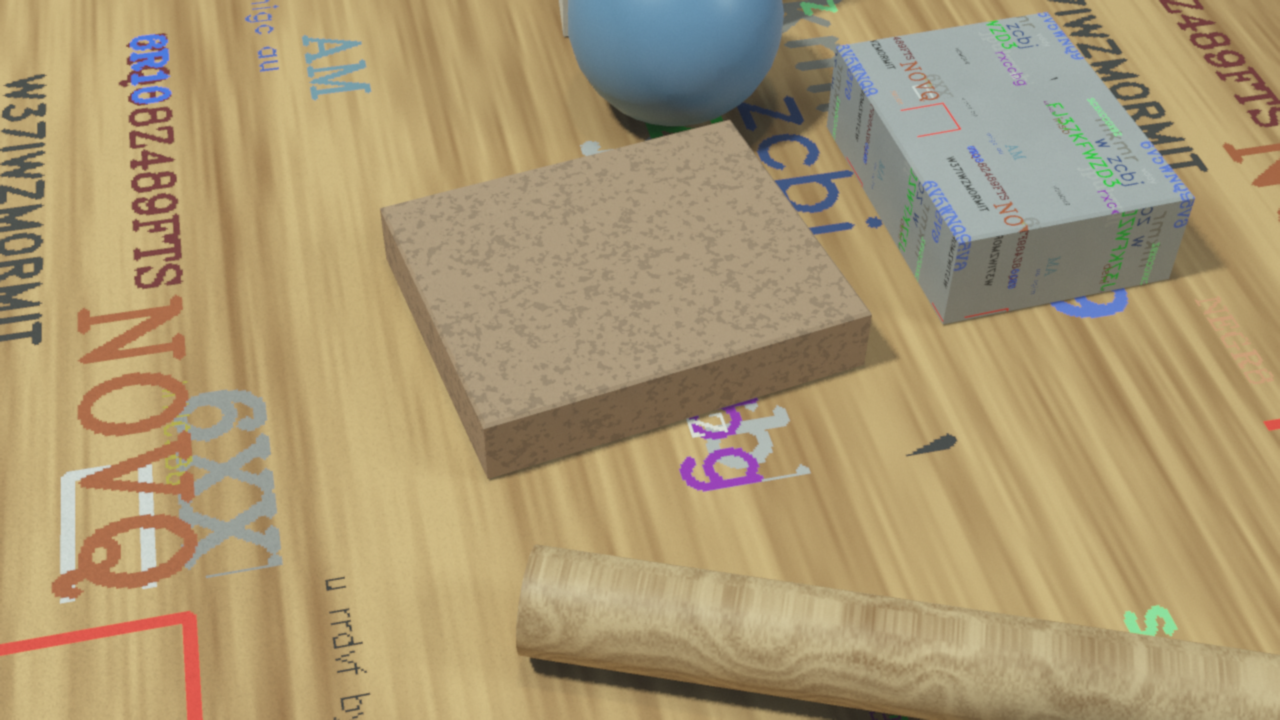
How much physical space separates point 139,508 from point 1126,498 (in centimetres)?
24.0

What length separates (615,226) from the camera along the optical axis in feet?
1.471

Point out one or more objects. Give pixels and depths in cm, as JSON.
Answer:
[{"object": "box", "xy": [619, 294], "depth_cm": 43.0}]

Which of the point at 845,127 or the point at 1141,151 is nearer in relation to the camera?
the point at 1141,151

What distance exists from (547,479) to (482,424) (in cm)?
2.5

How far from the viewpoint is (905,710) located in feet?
1.166

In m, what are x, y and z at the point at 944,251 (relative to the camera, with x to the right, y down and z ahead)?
(0.080, -0.029, 0.441)

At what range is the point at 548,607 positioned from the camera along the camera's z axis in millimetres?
358

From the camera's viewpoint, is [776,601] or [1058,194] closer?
[776,601]

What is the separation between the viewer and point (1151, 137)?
1.675 ft

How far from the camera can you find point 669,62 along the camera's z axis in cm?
47.0

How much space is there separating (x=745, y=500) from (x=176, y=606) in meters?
0.136

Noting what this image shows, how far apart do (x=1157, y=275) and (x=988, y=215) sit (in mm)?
60

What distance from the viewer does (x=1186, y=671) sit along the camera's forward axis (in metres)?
0.346

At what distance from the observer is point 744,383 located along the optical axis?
1.397 feet

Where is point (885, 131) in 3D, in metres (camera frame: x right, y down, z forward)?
(0.068, -0.063, 0.465)

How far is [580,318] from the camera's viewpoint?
1.390 feet

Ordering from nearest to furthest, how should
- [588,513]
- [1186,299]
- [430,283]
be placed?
[588,513] < [430,283] < [1186,299]
